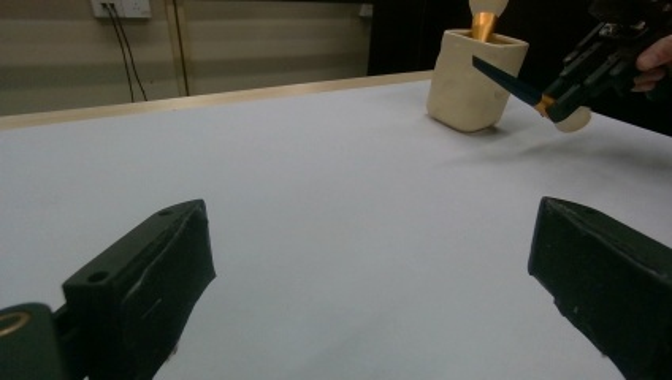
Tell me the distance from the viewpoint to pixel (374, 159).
The camera sees pixel (374, 159) at a depth of 35.7 centimeters.
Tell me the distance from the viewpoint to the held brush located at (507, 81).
The camera sees the held brush located at (507, 81) at a depth of 36.7 centimeters.
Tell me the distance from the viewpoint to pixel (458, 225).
The camera sees pixel (458, 225) at a depth of 28.0 centimeters.
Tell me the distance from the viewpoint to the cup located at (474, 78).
The camera sees the cup located at (474, 78) at a depth of 39.8 centimeters.
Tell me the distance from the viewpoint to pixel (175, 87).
The camera sees pixel (175, 87) at a depth of 142.2 centimeters.
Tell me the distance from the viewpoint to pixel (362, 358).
The camera sees pixel (362, 358) at a depth of 18.0 centimeters.
